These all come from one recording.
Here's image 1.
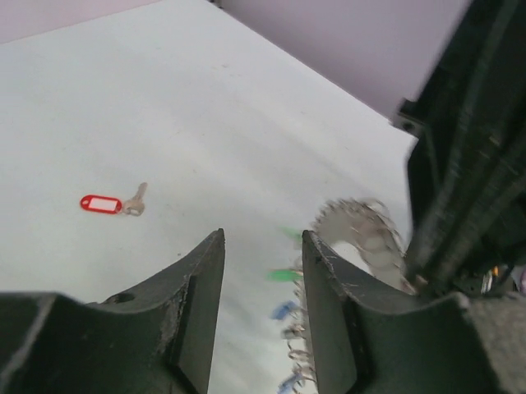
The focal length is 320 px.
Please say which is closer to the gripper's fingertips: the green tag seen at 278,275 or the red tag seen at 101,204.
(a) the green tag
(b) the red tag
(a) the green tag

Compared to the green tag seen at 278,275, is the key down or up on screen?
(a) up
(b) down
(a) up

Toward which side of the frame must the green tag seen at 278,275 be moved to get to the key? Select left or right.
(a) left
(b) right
(a) left

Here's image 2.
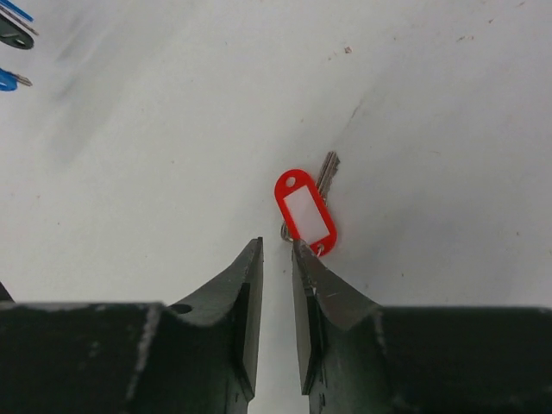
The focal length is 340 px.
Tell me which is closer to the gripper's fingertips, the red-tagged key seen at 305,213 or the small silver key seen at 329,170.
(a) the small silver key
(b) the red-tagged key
(b) the red-tagged key

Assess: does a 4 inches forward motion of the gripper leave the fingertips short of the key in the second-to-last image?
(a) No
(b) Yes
(b) Yes

